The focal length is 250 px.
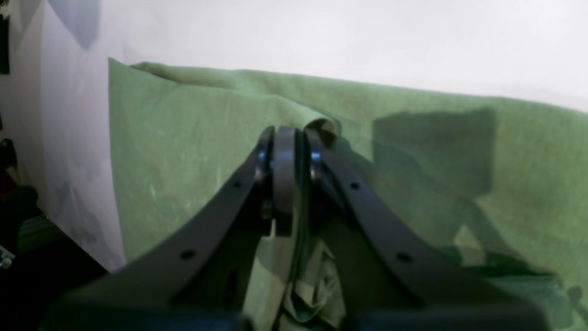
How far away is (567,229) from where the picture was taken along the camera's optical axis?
9.0cm

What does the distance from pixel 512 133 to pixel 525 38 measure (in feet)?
0.110

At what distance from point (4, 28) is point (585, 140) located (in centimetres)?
64.3

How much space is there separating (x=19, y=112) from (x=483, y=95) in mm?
631

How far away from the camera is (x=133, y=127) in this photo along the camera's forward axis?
20.4cm

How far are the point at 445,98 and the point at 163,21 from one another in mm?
195

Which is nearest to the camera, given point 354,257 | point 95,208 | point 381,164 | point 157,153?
point 354,257

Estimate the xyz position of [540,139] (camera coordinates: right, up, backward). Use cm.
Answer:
(8.9, 1.0, -9.0)

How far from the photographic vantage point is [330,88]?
12.3 centimetres

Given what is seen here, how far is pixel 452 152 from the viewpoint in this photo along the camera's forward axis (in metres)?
0.098

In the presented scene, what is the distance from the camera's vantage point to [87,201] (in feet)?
1.136

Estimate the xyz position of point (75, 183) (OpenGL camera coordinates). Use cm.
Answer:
(-31.4, -2.5, -35.8)

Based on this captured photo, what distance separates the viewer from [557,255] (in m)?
0.090

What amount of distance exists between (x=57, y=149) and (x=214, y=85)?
362 millimetres

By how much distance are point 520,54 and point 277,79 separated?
4.00 inches

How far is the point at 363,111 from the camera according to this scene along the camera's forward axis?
0.371 ft

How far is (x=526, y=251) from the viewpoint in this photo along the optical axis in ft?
0.304

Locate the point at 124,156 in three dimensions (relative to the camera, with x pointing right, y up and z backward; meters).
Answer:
(-0.151, 0.009, -0.223)

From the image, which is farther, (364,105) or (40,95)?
(40,95)

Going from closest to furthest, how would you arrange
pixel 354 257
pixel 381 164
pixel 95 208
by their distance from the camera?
pixel 354 257 → pixel 381 164 → pixel 95 208

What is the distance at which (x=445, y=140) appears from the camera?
0.100 meters

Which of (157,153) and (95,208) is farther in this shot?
(95,208)
